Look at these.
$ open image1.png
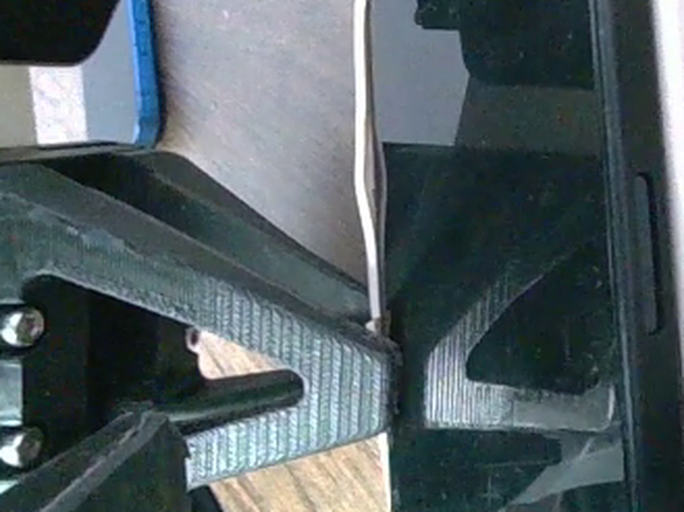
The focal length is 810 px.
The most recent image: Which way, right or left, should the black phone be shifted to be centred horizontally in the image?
left
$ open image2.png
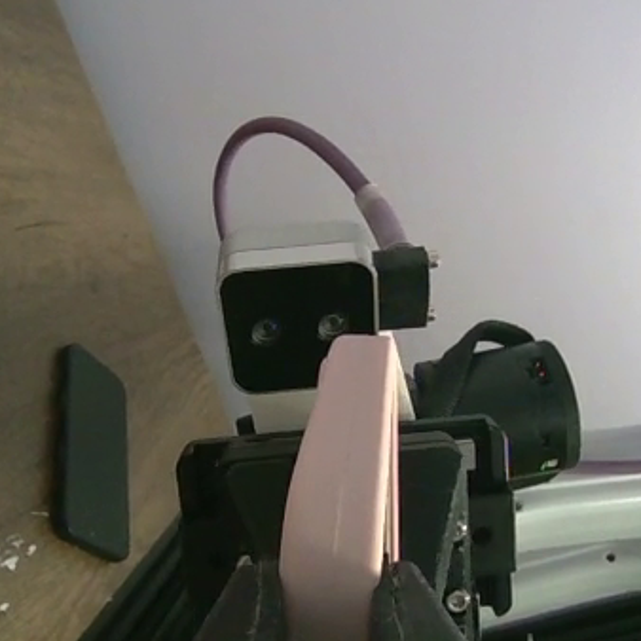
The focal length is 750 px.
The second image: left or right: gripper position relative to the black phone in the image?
right
